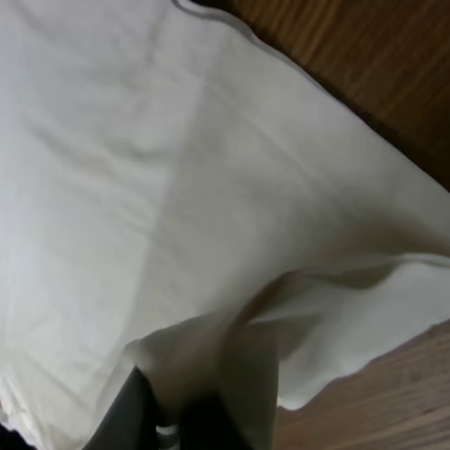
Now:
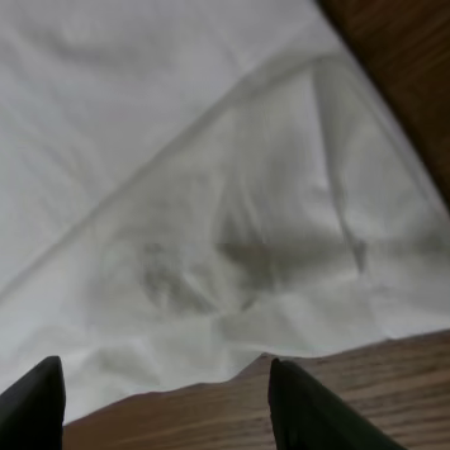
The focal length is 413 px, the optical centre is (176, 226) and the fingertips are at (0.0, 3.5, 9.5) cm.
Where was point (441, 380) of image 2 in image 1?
out of view
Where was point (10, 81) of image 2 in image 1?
[106, 184]
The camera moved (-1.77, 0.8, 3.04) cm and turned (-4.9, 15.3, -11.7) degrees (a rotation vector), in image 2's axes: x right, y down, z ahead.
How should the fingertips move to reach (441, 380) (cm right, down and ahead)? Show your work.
Same point in image 1: out of view, so can't triangulate
Depth by eye ≈ 12.8 cm
Right of the camera = (x - centre x) * depth / focal length = (441 - 176) * 12.8 / 413 = 8.2 cm
Down from the camera = (y - centre y) * depth / focal length = (380 - 226) * 12.8 / 413 = 4.8 cm
From the fingertips = (right, down, depth) - fingertips = (8.2, 4.8, 12.8) - (0.0, 3.5, 9.5) = (8.2, 1.3, 3.3) cm
Between the fingers? no
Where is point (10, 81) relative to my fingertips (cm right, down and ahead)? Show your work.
Same point in image 1: (106, 184)
Lens distortion: small
Without the rotation = (106, 184) rotated by (4.9, -15.3, 11.7) degrees = (-2, 116)
Parallax in y = 116 - 81 = 35 px
Pixels from centre = 116 - 226 = -110 px
Depth = (focal length * move down - pixels from centre * move ahead) / parallax = (413 * 0.8 - (-110) * 3.04) / 35 = (330.4 - (-334.4)) / 35 = 664.8 / 35 = 19.0 cm
Right of the camera = (x - centre x) * depth / focal length = (10 - 176) * 19.0 / 413 = -7.6 cm
Down from the camera = (y - centre y) * depth / focal length = (81 - 226) * 19.0 / 413 = -6.7 cm
From the fingertips = (right, down, depth) - fingertips = (-7.6, -6.7, 19.0) - (0.0, 3.5, 9.5) = (-7.6, -10.2, 9.5) cm
Between the fingers? no
